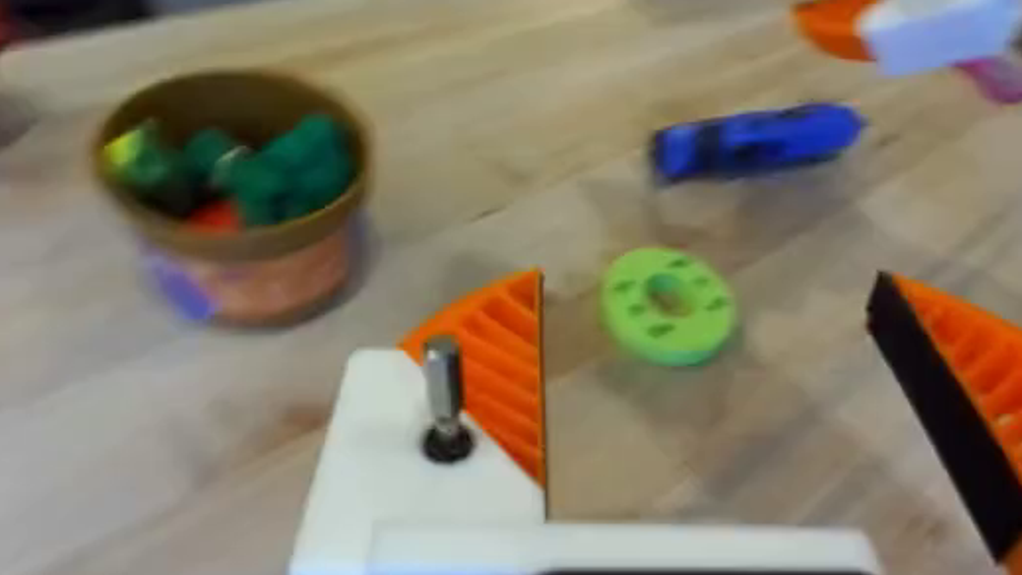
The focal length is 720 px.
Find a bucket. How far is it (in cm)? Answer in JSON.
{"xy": [262, 274], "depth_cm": 37.1}
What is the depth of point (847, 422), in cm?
46.1
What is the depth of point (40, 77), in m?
0.529
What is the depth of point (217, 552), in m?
0.341
